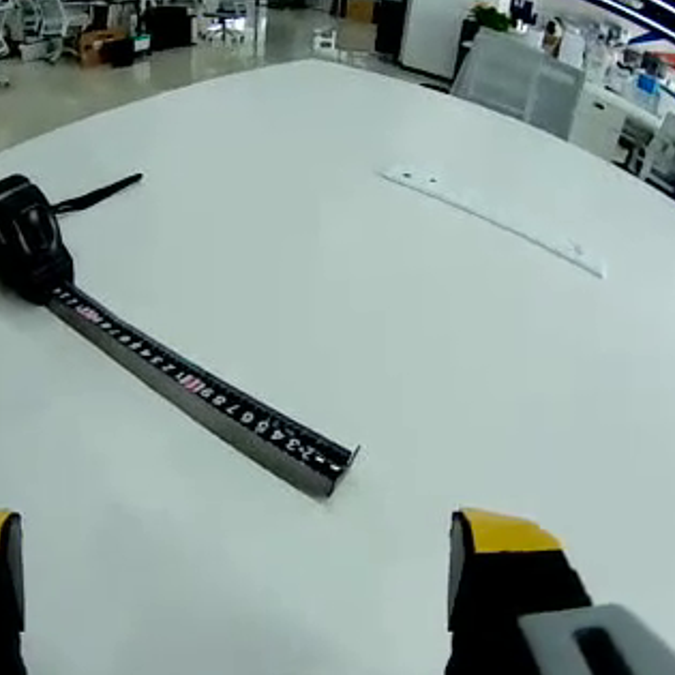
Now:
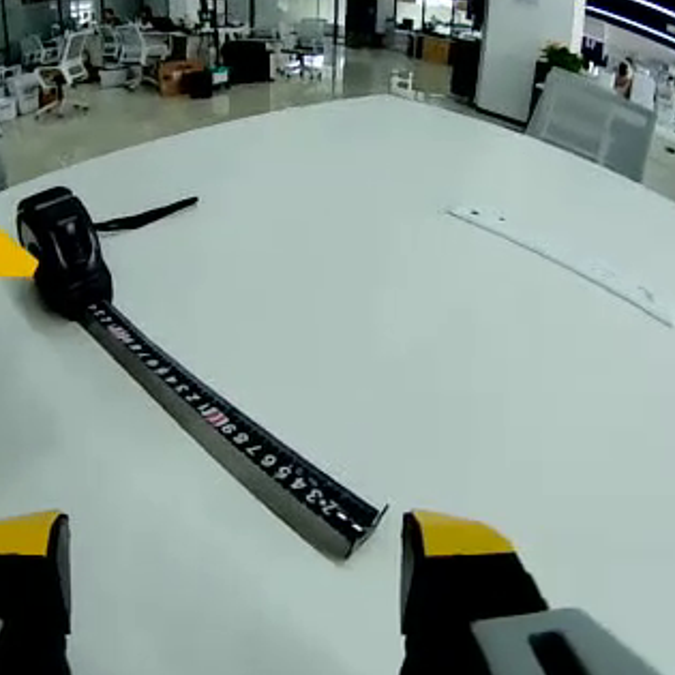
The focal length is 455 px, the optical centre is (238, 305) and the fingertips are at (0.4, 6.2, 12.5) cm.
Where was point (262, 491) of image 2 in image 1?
[244, 445]
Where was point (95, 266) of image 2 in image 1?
[57, 251]
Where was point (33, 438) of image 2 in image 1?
[19, 421]
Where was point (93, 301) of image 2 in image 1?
[57, 284]
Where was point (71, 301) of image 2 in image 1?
[36, 286]
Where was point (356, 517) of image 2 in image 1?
[332, 458]
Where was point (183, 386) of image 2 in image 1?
[157, 358]
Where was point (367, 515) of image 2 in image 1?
[342, 456]
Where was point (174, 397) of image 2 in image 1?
[150, 368]
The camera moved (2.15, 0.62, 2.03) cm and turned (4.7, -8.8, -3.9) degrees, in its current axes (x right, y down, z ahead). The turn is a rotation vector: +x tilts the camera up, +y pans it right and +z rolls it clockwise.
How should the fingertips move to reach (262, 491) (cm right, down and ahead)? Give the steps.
Match in image 1: (244, 445)
Lens distortion: small
Without the rotation = (244, 445) rotated by (-4.7, 8.8, 3.9) degrees = (304, 492)
Disparity in x = 304 - 262 = 42 px
Pixels from centre = 304 - 238 = 66 px
Depth = (focal length * move right - pixels from centre * move ahead) / disparity = (455 * 2.15 - 66 * 2.03) / 42 = (978.25 - 133.98) / 42 = 844.27 / 42 = 20.1 cm
Right of the camera ~ 1.1 cm
Down from the camera ~ 8.7 cm
From the fingertips = (right, down, depth) - fingertips = (1.1, 8.7, 20.1) - (0.4, 6.2, 12.5) = (0.7, 2.5, 7.6) cm
Would the fingertips close on that exact spot? no
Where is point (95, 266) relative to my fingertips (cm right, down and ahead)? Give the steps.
Match in image 1: (57, 251)
Lens distortion: too large to triangulate
Depth ~ 31.5 cm
Right of the camera ~ -10.3 cm
Down from the camera ~ -2.8 cm
From the fingertips = (right, down, depth) - fingertips = (-10.3, -2.8, 31.5) - (0.4, 6.2, 12.5) = (-10.7, -9.0, 19.0) cm
Would the fingertips close on that exact spot? no
